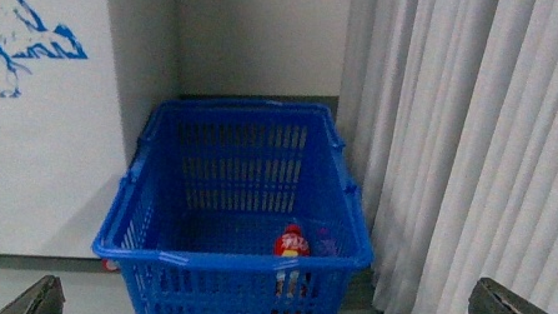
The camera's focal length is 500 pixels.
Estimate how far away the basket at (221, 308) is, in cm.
62.9
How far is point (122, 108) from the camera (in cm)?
74.3
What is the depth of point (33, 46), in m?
0.682
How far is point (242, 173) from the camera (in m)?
0.970
